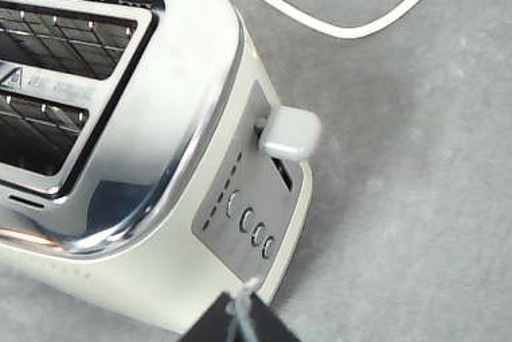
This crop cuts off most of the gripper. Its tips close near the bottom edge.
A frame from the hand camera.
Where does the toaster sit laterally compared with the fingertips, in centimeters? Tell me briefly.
8.2 centimetres left.
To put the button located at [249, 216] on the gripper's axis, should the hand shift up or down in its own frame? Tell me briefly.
The gripper should go down.
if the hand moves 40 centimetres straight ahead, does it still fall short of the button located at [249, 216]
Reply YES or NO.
NO.
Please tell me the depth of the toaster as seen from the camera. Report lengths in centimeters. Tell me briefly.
It's 30.0 centimetres away.
